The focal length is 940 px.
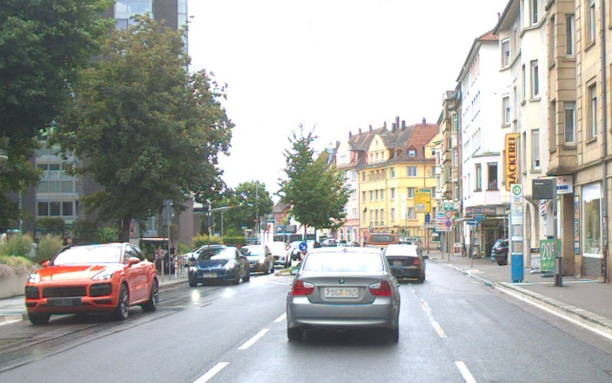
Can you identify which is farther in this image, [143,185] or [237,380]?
[143,185]

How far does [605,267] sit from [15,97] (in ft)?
81.3

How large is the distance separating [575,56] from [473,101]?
41.4 metres

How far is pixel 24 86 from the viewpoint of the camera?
40213 millimetres

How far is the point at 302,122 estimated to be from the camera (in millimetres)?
46557

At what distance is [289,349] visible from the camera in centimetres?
1312

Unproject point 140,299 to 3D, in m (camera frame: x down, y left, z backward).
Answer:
(2.40, 3.82, -22.08)

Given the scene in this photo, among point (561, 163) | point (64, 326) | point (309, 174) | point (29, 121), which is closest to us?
point (64, 326)

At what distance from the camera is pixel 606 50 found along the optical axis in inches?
1212

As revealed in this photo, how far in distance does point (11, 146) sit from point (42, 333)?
27.5 m

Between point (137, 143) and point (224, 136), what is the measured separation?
4693mm

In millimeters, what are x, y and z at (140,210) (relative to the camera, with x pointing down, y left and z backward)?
(925, 8119, -47092)

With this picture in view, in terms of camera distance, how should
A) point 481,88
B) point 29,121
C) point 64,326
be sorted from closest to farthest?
point 64,326 → point 29,121 → point 481,88

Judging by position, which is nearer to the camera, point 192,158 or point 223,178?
point 192,158

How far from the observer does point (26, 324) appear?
67.4ft

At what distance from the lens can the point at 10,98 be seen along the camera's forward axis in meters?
39.9

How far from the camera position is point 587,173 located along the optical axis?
3387cm

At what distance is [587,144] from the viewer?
3377cm

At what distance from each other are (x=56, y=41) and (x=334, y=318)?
31305mm

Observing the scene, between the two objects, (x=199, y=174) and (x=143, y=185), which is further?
(x=199, y=174)

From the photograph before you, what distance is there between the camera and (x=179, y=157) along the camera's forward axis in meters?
45.7

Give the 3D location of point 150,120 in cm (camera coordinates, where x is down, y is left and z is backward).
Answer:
(-307, 715, -4428)

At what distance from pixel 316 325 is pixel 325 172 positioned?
39077 mm
